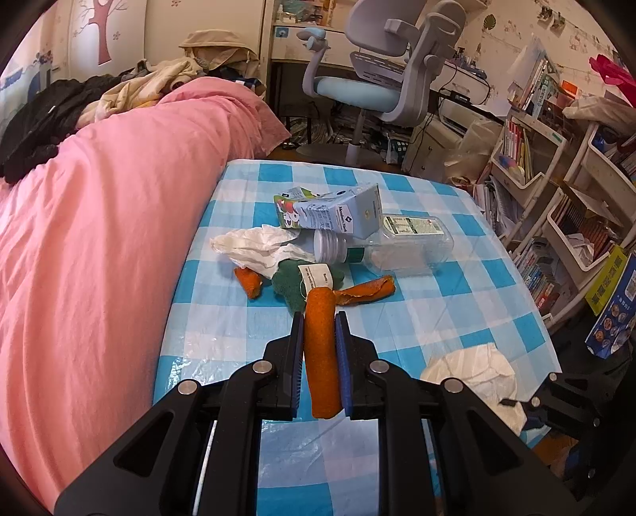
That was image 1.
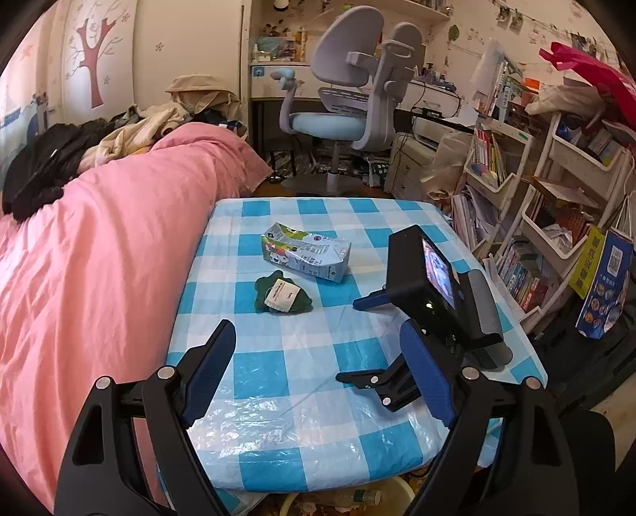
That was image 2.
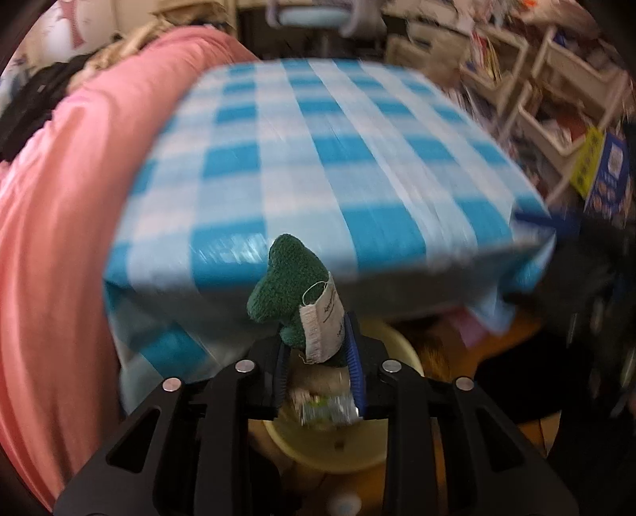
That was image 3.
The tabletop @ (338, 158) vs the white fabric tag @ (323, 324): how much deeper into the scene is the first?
4.8 in

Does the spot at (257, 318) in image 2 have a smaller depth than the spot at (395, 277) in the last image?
no

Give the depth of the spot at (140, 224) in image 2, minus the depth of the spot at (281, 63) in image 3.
-2.9 in

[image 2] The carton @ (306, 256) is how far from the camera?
13.0 in

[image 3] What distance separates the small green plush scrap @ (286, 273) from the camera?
4.0 in

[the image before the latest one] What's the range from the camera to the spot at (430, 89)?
41.3 in

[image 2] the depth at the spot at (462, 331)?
6.2 in

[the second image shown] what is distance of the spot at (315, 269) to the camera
12.8 in

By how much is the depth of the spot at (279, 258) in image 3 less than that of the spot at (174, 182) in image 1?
7.0 in

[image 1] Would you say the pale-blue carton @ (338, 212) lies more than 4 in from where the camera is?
yes

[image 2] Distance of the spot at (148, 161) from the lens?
19.6 in

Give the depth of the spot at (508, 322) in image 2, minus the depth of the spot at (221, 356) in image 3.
1.7 in

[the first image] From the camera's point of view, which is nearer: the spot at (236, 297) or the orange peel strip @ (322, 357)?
the orange peel strip @ (322, 357)

